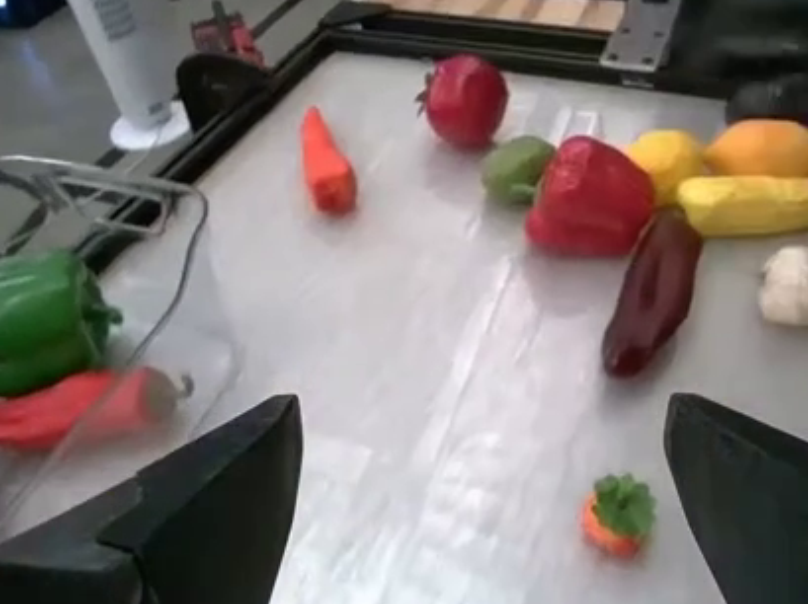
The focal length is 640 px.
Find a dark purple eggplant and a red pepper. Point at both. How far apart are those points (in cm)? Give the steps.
Dark purple eggplant: at (652, 295), depth: about 36.2 cm
Red pepper: at (589, 196), depth: about 38.9 cm
Gap across the image: about 6.7 cm
Depth gap = 38.9 - 36.2 = 2.7 cm
Straight-line distance = sqrt(gap across the image^2 + depth gap^2) = sqrt(6.7^2 + 2.7^2) = 7.2 cm
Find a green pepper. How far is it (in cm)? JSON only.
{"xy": [22, 318], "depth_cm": 33.9}
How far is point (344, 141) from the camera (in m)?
0.552
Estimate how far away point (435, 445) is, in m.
0.342
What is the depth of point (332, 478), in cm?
33.2
